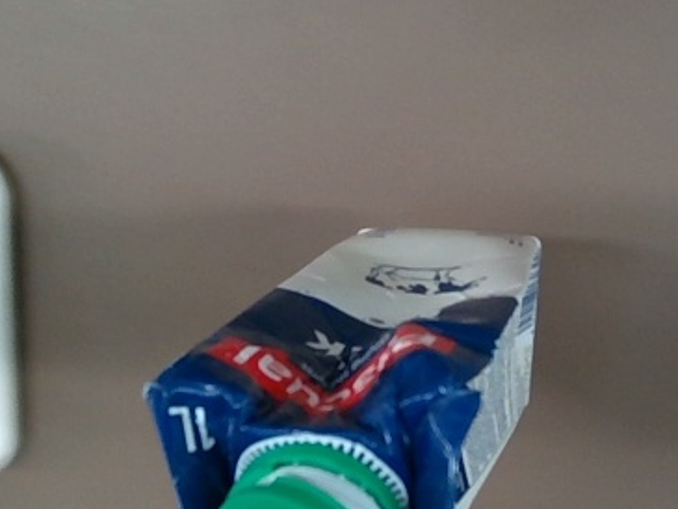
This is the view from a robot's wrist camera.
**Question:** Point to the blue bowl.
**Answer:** I can't find the blue bowl in this picture.

**Question:** What's the range from the camera to the milk seen at (353, 448) (inches)?
**Answer:** around 4.3 in

**Question:** How far from the camera would you say the spot at (589, 437) is (inches)?
**Answer:** around 16.4 in

